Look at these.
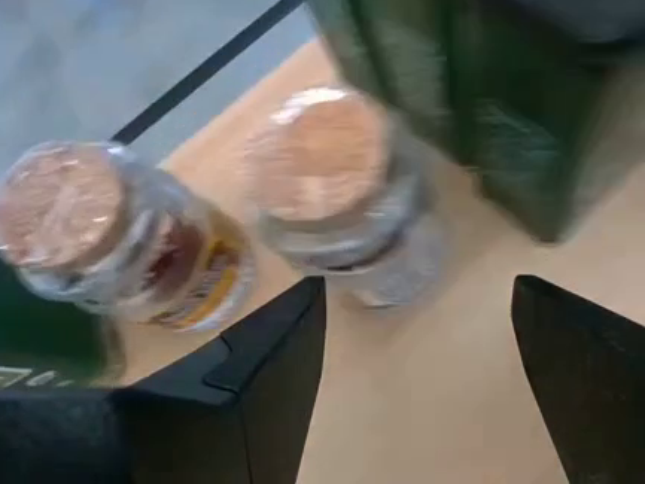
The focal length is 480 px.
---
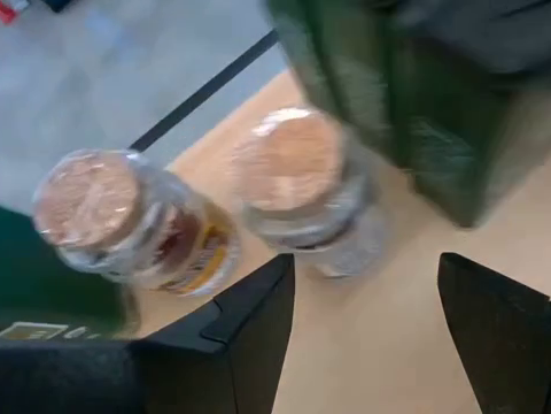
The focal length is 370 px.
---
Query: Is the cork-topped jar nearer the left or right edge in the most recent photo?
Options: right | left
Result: left
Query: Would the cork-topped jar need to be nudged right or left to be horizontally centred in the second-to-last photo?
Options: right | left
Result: right
